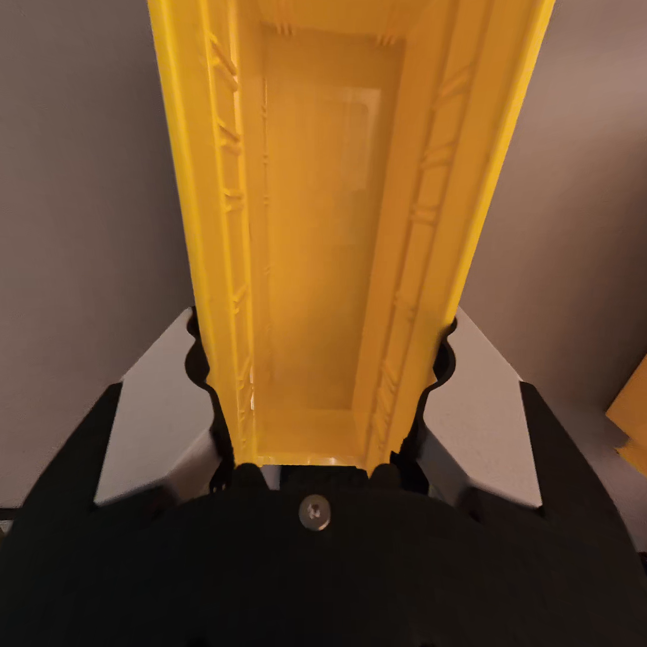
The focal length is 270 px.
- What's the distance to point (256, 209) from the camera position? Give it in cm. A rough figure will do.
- 16cm.
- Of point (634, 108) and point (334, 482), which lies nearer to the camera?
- Point (634, 108).
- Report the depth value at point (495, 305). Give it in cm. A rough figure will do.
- 22cm.
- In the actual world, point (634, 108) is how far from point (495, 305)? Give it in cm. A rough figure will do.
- 14cm.
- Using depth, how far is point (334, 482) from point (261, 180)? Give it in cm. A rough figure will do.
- 28cm.
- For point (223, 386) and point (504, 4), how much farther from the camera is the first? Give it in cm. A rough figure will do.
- 5cm.
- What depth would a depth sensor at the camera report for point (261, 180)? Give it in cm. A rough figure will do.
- 16cm.
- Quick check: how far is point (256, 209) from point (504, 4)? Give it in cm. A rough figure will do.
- 12cm.
